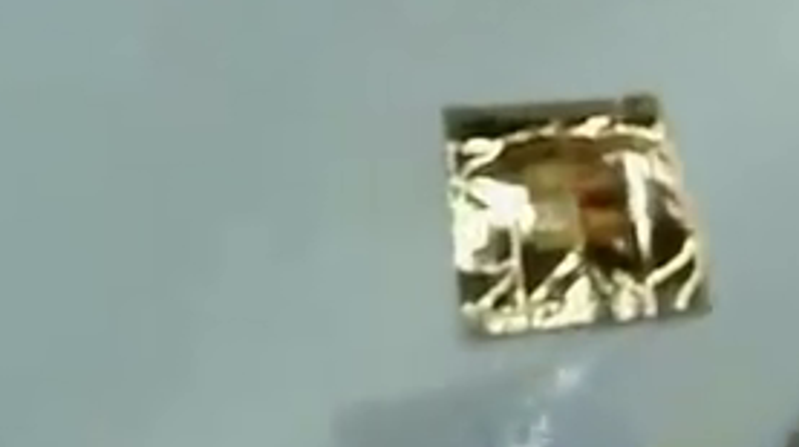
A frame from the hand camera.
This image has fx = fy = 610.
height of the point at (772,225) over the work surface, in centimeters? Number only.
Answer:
0.0
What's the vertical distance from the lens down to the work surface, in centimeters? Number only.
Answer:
14.0
